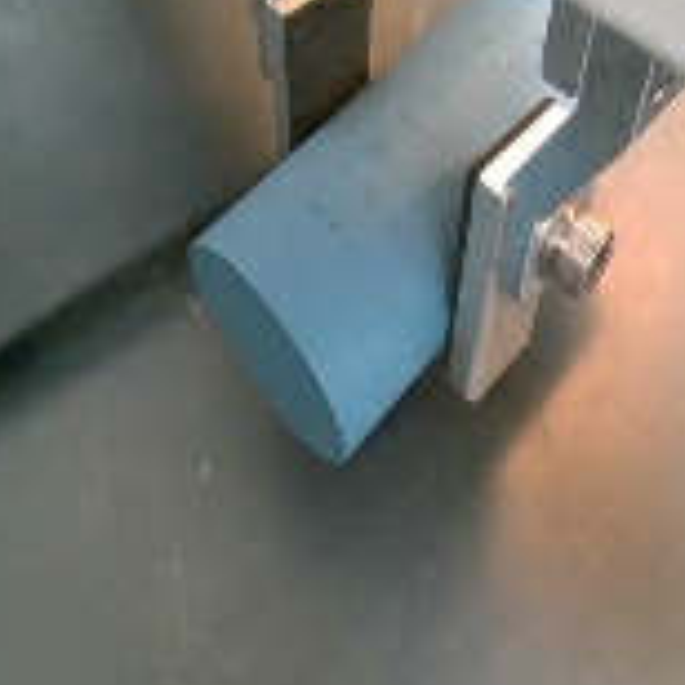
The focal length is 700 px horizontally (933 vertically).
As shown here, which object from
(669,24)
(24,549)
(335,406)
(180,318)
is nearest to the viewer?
(669,24)

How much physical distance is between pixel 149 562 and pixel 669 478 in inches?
4.42

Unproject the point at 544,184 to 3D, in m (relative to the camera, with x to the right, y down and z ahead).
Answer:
(0.032, -0.018, 0.110)

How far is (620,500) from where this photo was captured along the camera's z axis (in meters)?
0.15

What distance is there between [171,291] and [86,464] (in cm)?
4.1

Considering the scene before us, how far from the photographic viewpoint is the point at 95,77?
0.17 m

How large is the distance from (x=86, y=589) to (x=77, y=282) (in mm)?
55

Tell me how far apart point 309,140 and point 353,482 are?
0.180 ft

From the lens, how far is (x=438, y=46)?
14.9 centimetres

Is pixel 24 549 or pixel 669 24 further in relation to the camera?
pixel 24 549

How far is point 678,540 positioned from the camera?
0.14 m

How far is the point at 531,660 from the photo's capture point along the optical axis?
131mm

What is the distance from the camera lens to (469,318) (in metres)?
0.13

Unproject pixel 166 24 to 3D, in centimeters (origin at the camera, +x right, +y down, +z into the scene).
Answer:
(-4.3, -5.8, 17.3)

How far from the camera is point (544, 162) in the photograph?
110 mm

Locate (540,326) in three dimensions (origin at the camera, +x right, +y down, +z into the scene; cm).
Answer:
(4.8, -0.3, 17.0)

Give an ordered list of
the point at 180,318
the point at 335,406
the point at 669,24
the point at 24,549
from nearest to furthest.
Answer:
the point at 669,24
the point at 335,406
the point at 24,549
the point at 180,318

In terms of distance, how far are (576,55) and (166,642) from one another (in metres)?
0.11

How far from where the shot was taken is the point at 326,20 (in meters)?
0.14

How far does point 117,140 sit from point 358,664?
107mm

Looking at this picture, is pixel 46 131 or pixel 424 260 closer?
pixel 424 260

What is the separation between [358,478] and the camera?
152 mm
